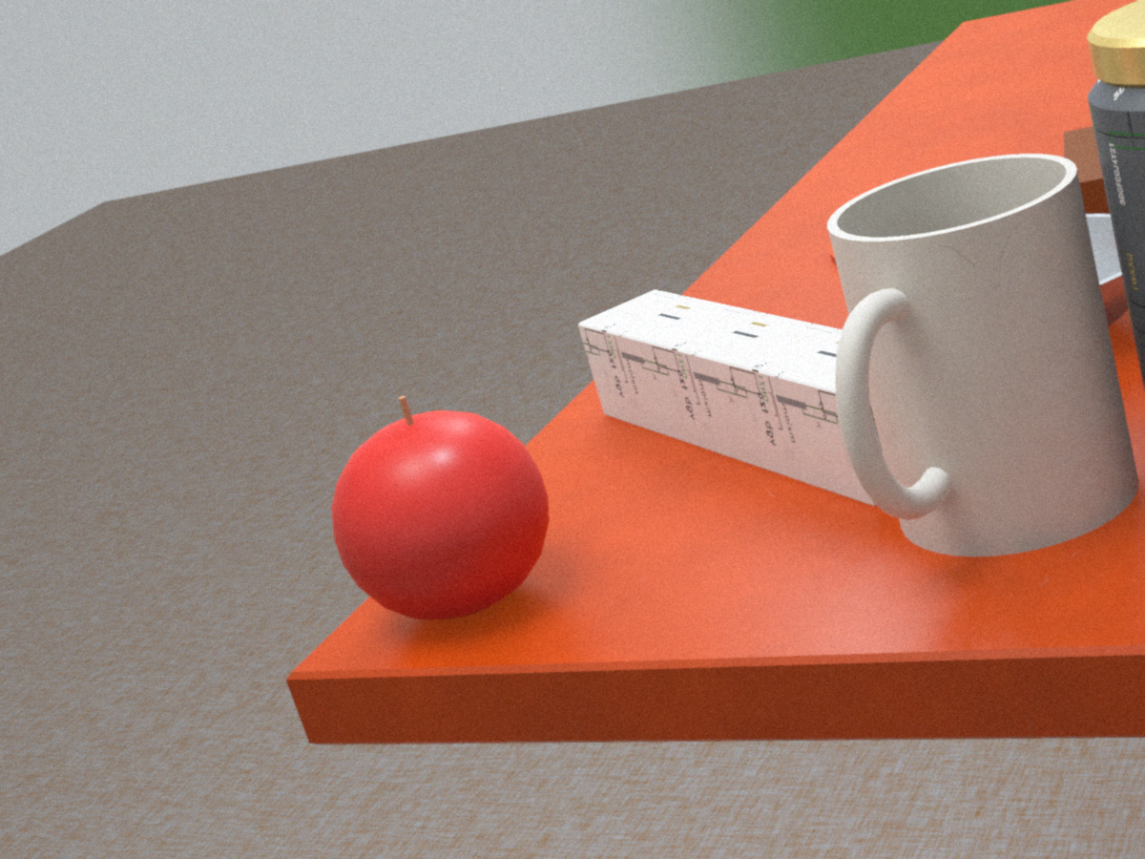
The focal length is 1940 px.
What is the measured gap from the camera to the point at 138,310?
4981 millimetres

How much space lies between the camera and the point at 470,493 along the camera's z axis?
2.127 ft

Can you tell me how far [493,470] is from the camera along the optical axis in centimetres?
65.5

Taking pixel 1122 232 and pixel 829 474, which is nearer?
pixel 1122 232

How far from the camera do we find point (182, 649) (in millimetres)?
2774

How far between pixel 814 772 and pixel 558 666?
1412mm

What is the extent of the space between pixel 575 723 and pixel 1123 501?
0.622ft

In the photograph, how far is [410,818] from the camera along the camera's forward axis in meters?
2.136

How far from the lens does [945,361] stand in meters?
0.591

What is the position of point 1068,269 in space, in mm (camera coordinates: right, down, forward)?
(150, -48, 588)

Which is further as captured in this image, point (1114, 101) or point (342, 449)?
point (342, 449)

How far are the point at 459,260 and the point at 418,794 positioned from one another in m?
2.467

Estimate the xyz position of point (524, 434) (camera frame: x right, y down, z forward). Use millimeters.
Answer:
(-80, 9, 3229)

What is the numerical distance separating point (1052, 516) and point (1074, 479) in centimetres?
1.3

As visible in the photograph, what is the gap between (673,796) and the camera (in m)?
2.024

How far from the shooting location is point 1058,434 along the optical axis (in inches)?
23.51

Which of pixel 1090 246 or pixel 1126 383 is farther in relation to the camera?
pixel 1126 383
